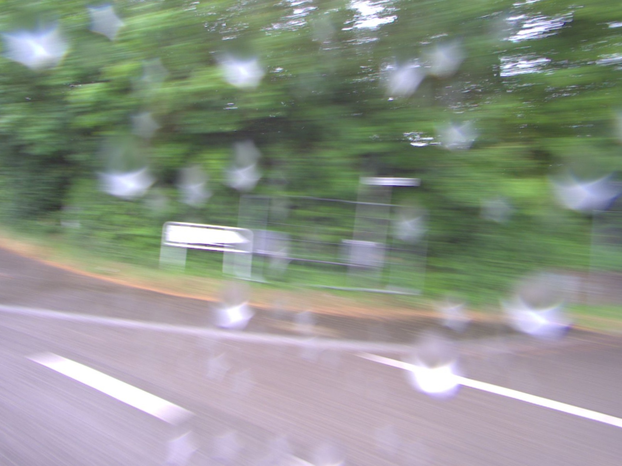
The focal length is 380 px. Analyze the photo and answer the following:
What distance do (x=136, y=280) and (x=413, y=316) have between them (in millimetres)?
5624

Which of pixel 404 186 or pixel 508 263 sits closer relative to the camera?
pixel 404 186

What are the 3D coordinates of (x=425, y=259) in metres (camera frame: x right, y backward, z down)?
(2.77, -9.43, 0.64)

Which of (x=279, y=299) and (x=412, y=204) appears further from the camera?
(x=412, y=204)

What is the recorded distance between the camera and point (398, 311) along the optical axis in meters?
7.81

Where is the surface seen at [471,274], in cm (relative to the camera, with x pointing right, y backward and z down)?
(357, -874, 90)

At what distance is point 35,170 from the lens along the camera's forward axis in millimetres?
10727

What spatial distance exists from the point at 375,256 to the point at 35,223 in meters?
9.56

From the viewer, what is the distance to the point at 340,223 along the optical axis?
8489 millimetres

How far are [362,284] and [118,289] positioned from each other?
486 cm

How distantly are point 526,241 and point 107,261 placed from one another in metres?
9.73

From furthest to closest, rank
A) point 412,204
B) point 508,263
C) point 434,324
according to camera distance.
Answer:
1. point 508,263
2. point 412,204
3. point 434,324

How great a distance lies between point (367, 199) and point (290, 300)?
109 inches

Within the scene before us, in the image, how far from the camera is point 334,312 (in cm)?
745

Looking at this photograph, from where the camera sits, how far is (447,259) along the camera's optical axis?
351 inches

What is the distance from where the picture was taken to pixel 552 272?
9413 millimetres

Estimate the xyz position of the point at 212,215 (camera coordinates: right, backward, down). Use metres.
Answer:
(-2.19, -8.39, -0.37)

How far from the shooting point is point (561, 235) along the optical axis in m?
10.4

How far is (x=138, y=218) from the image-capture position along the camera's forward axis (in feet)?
29.2

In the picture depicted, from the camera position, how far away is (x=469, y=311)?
8.47m

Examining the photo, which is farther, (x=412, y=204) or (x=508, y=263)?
(x=508, y=263)

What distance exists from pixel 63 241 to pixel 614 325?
12.7m

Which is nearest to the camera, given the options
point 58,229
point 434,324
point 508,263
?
point 434,324
